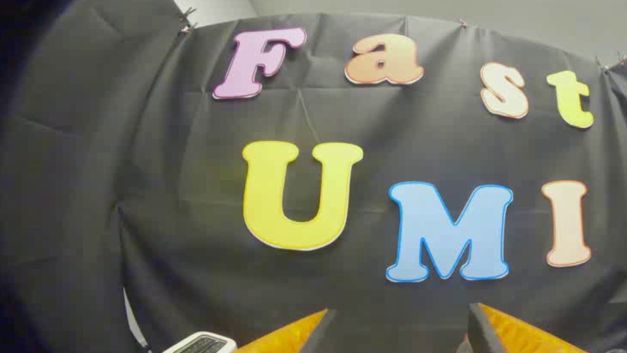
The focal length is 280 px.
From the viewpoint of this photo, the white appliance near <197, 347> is 511 mm away.
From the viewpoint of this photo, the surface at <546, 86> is 661 mm away.
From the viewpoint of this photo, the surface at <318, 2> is 2049 mm away.
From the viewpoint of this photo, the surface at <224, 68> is 890 mm away.
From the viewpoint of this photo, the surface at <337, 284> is 681 mm away.
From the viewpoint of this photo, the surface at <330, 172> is 732 mm away.
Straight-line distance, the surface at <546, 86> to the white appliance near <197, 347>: 1404 mm.
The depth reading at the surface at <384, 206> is 693 mm.
